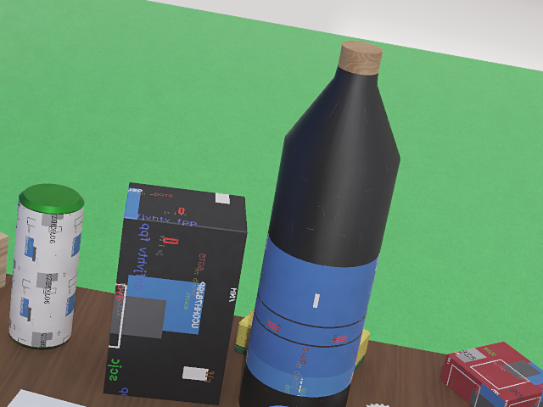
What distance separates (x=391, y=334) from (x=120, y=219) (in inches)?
32.65

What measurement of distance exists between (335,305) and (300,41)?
13.925 ft

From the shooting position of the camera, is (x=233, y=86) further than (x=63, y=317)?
Yes

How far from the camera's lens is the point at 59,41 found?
4452 mm

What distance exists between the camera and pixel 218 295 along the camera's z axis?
0.872 meters

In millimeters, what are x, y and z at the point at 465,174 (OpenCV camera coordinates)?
(658, -99, 3806)

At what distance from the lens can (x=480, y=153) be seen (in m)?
4.020

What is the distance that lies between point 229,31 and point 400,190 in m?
1.683

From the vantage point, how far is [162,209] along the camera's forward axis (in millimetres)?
863

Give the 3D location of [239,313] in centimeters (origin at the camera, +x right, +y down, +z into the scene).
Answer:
(-7.6, 26.4, 269.2)

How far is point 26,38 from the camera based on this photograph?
441.3 cm

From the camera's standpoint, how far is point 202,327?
0.883 metres

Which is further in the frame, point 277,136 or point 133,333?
point 277,136

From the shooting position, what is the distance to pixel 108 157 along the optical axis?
3.445 m

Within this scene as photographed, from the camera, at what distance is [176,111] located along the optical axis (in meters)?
3.919

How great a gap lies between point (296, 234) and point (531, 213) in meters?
2.869

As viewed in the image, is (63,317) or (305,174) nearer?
(305,174)

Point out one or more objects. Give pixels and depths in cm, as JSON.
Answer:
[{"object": "box", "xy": [175, 293], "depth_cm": 86.9}]
